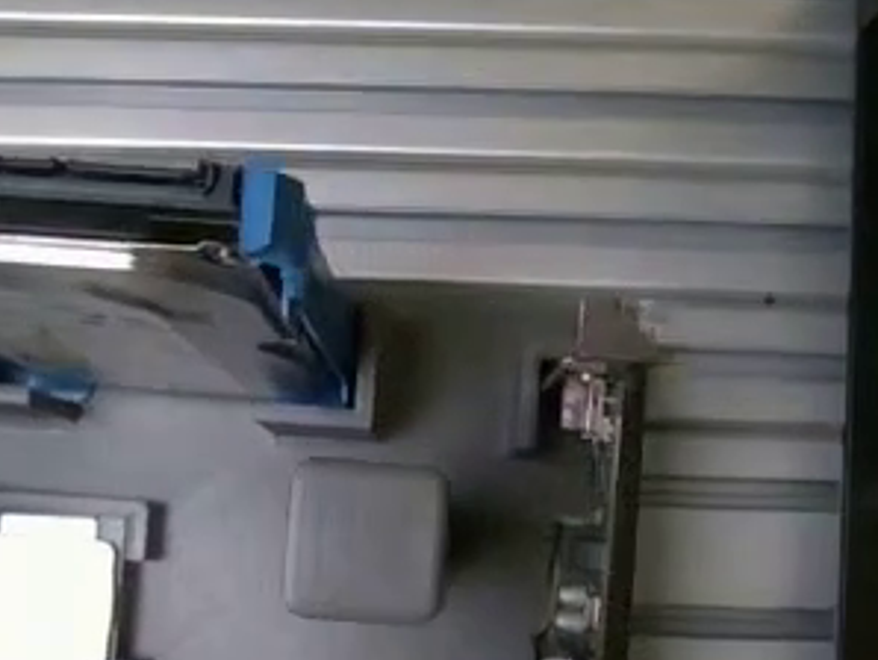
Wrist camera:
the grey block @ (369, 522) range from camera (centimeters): 20.5
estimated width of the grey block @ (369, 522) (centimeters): 2.7
